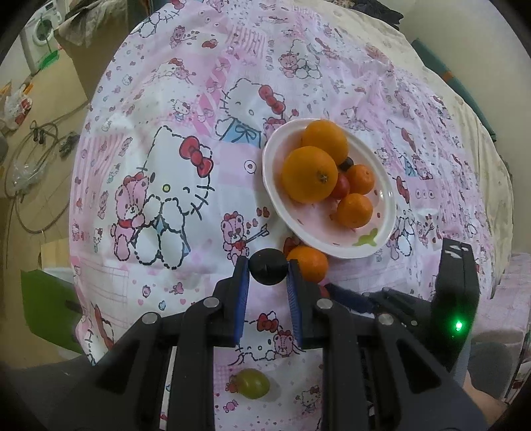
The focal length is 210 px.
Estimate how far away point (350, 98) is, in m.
0.338
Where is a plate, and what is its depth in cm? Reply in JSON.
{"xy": [332, 245], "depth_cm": 20.9}
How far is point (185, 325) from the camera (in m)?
0.061
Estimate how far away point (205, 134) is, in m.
0.212
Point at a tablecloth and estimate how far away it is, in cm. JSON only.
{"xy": [166, 99], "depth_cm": 19.3}
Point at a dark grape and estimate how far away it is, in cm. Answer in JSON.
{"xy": [268, 267], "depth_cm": 10.9}
